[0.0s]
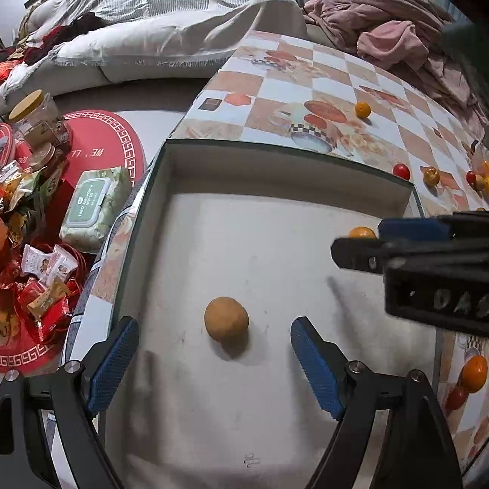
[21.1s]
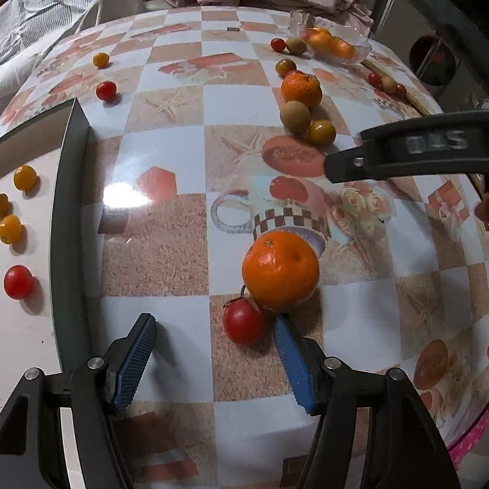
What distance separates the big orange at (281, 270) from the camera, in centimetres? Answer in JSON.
{"answer_cm": 9.7}
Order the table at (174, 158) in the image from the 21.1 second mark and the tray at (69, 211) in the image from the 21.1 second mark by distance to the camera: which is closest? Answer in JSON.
{"answer": "tray"}
